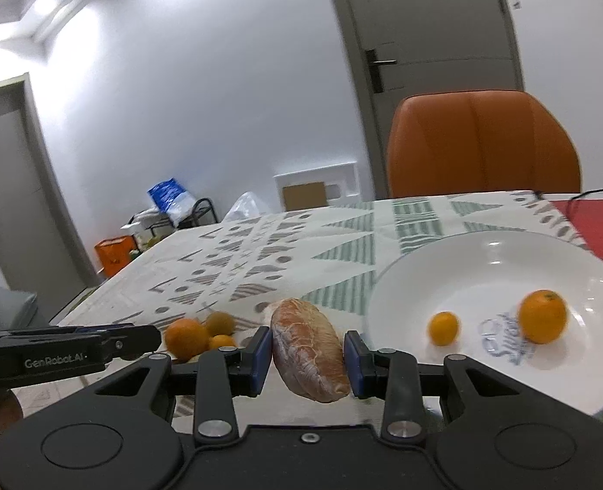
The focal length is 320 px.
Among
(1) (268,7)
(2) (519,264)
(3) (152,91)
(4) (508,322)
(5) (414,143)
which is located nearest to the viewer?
(4) (508,322)

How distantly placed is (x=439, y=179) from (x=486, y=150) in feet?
0.51

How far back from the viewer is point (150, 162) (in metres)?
1.98

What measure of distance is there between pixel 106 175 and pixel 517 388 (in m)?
2.65

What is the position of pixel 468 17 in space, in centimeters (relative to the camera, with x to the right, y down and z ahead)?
(80.5, -113.0, 113.4)

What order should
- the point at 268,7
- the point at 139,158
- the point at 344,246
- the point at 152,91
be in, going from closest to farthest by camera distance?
the point at 344,246, the point at 268,7, the point at 152,91, the point at 139,158

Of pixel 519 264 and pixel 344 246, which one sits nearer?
pixel 519 264

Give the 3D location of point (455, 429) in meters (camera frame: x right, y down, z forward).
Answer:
(0.030, 0.036, 0.050)

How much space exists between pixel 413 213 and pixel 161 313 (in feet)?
1.14

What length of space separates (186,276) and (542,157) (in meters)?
0.76

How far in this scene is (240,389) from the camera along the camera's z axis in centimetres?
9.0

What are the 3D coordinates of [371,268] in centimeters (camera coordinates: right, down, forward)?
(7.1, 2.4, 32.5)

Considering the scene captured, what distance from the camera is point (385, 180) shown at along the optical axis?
165.2cm

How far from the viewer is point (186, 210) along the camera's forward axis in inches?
73.79

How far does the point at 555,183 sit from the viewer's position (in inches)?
21.89

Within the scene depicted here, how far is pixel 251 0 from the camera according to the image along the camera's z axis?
1365mm

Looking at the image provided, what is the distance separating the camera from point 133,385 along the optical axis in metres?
0.07

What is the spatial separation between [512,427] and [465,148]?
28.63 inches

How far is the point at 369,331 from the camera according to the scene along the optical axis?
0.20 meters

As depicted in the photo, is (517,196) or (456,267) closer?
(456,267)

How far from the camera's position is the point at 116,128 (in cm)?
192.3

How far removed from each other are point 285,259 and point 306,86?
4.671ft

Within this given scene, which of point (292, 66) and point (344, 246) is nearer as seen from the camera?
point (344, 246)
